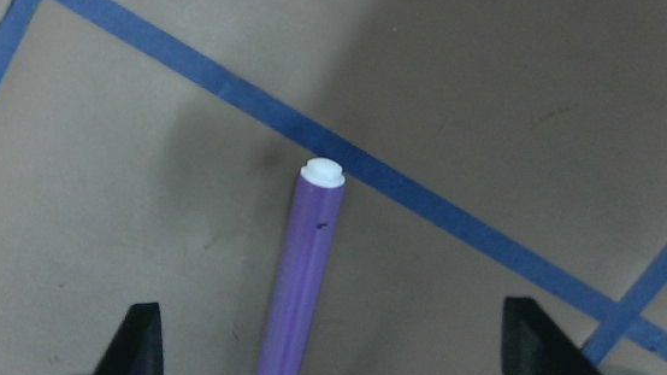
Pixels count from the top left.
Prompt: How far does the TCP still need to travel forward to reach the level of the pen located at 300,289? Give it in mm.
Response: about 34mm

